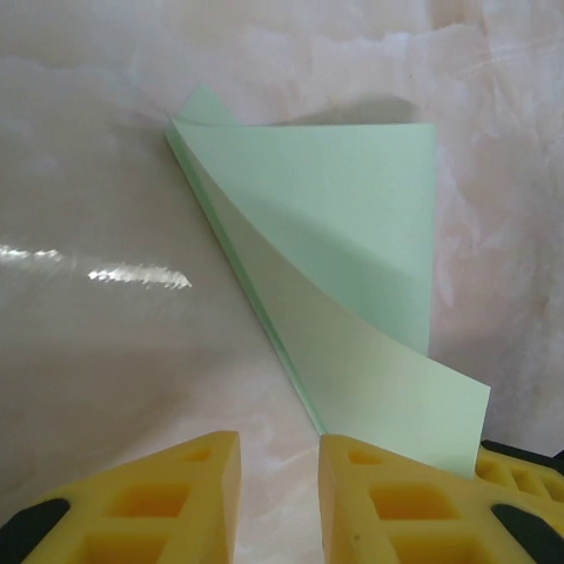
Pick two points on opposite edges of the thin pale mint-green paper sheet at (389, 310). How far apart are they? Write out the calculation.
True size ≈ 10.1 cm
Edge pixels: (296, 127), (472, 472)
Size in pixels = √((472 − 296)² + (472 − 127)²) = 387 px
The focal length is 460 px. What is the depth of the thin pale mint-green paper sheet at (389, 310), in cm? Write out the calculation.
Depth = focal length × true size ÷ size in pixels = 460 × 10.1 ÷ 387 = 12.0 cm
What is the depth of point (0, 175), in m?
0.07
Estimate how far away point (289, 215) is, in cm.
11.0
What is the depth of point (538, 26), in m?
0.18
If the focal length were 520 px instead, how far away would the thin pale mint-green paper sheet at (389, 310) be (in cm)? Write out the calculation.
Depth = focal length × true size ÷ size in pixels = 520 × 10.1 ÷ 387 = 13.6 cm
